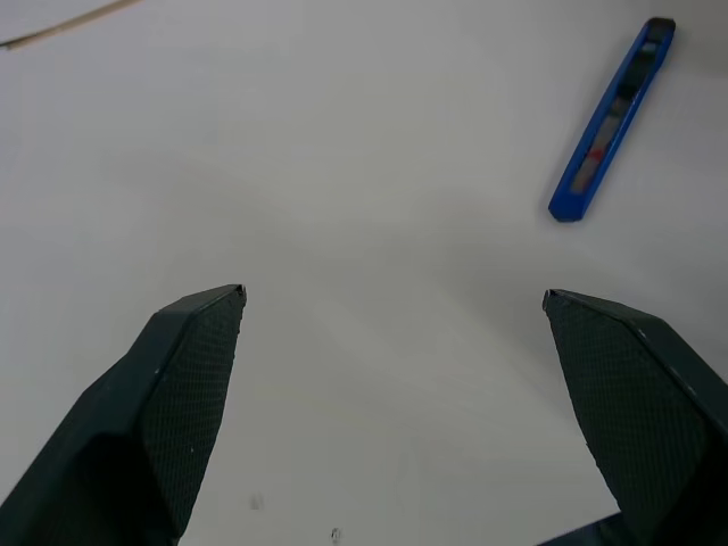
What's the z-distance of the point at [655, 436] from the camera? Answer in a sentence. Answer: The camera is 0.066 m from the point at [655, 436].
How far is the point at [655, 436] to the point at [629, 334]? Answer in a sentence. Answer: The distance is about 0.016 m.
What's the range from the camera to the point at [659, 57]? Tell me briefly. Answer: 0.213 m from the camera.
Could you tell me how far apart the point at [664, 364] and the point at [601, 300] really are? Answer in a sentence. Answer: The distance is about 0.027 m.
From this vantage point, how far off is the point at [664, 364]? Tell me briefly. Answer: Roughly 0.065 m from the viewpoint.
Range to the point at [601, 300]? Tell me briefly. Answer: Close to 0.091 m.
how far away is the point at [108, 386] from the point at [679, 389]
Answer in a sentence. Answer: They're about 0.080 m apart.
